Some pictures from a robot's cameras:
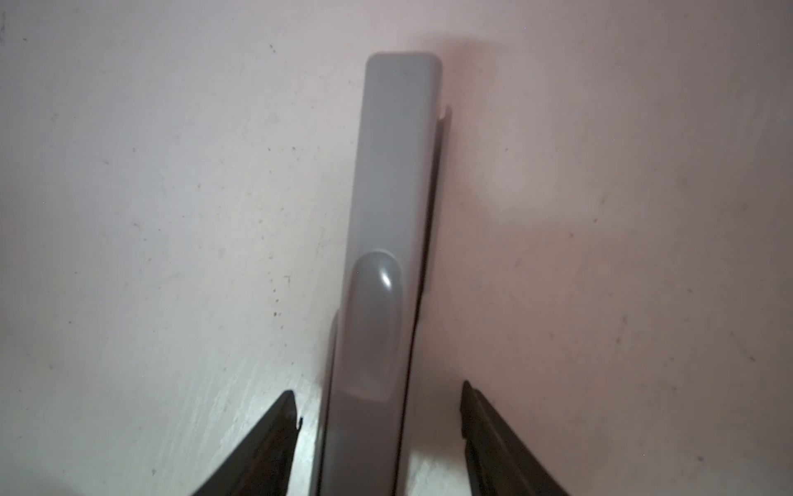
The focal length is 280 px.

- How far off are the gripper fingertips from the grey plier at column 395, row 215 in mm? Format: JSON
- {"result_mm": 62}
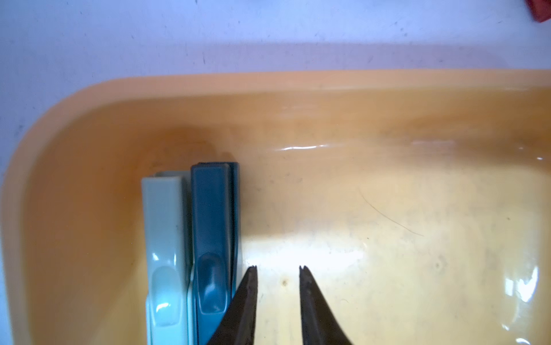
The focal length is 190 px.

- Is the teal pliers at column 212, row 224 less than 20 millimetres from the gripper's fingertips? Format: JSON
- {"result": false}
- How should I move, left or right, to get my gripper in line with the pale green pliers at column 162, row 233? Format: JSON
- {"result": "left"}
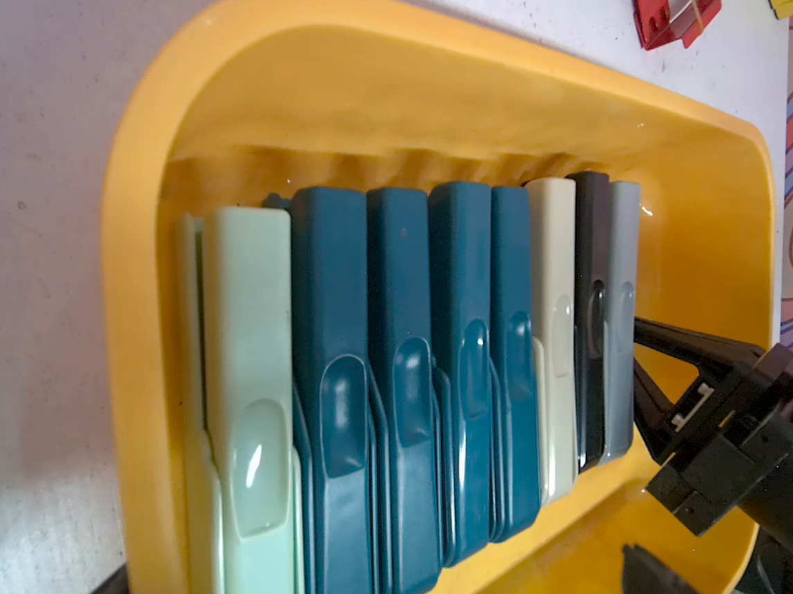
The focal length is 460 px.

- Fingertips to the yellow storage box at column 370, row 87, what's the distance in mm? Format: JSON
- {"result_mm": 112}
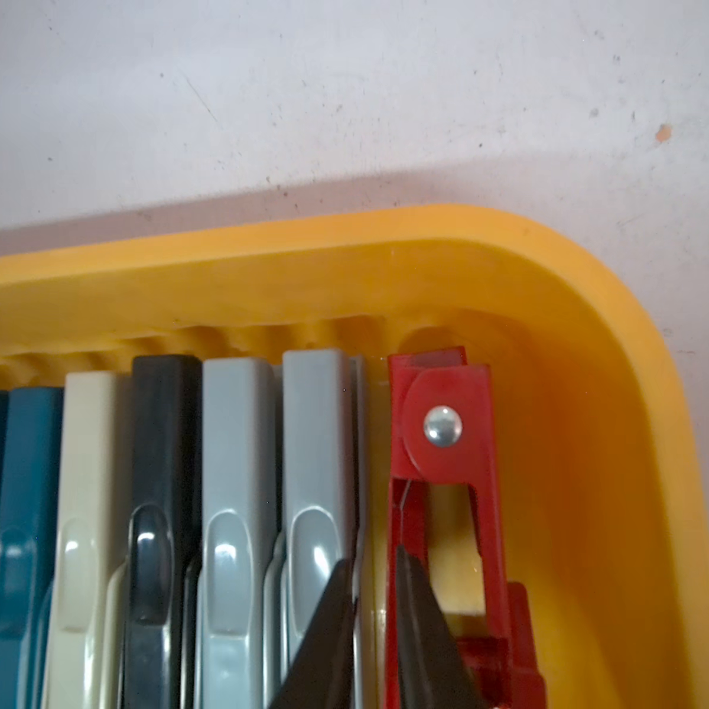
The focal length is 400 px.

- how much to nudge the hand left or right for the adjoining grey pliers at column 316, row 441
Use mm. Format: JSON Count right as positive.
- {"right_mm": -29}
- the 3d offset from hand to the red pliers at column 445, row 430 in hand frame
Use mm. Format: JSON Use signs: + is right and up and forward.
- {"right_mm": 11, "up_mm": 24, "forward_mm": 24}
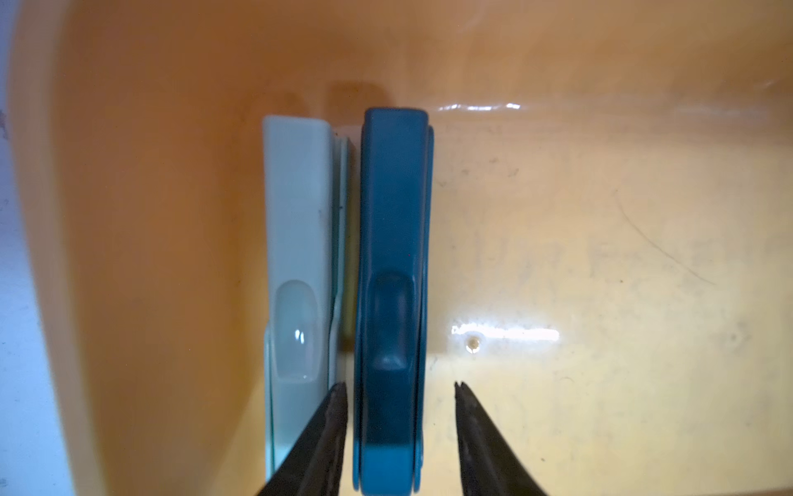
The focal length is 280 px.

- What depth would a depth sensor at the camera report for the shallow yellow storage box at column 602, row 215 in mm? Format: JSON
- {"result_mm": 122}
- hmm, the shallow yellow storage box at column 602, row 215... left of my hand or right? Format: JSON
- {"result": "right"}
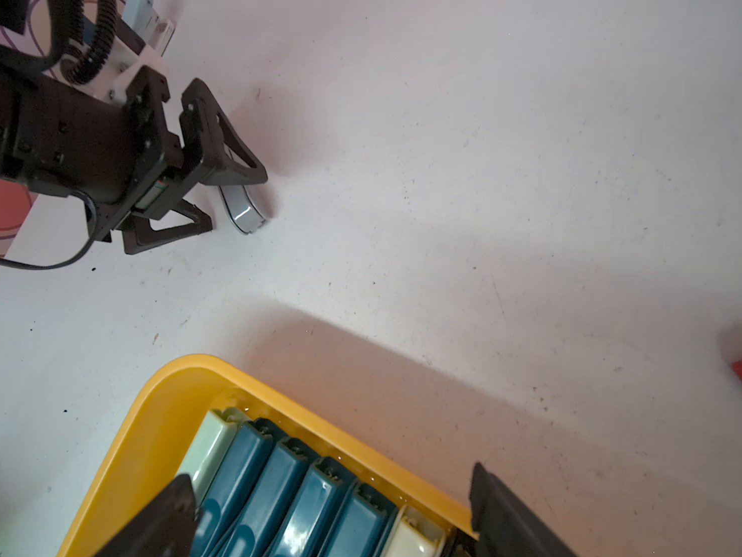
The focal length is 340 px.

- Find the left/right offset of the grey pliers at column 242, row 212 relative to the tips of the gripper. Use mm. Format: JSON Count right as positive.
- {"right_mm": -91}
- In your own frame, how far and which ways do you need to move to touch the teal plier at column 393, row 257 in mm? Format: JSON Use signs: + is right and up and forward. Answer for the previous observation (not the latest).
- {"right_mm": -1, "up_mm": 44, "forward_mm": 16}
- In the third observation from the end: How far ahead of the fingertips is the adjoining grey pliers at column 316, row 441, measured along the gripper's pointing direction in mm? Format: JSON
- {"result_mm": 47}
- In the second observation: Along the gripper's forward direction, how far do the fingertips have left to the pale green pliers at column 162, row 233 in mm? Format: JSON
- {"result_mm": 16}
